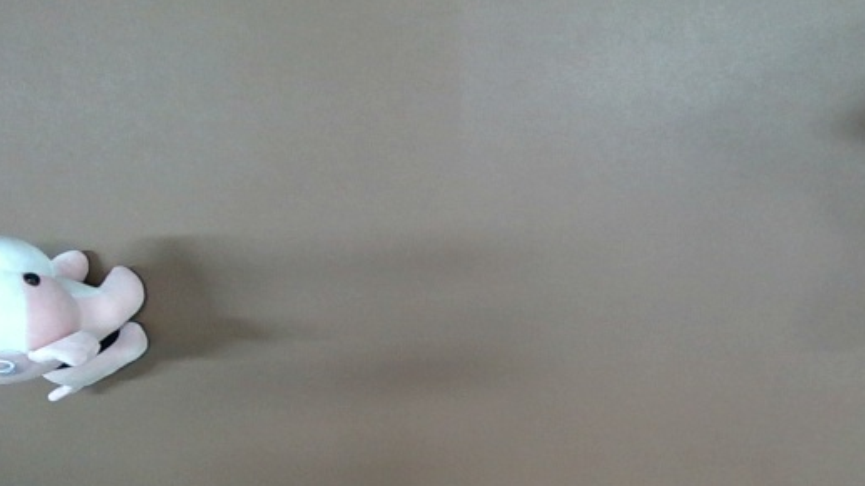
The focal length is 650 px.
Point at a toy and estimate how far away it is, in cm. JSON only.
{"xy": [50, 321], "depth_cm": 49.6}
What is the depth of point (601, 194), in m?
0.579
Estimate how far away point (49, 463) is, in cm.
67.6
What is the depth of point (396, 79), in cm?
55.7
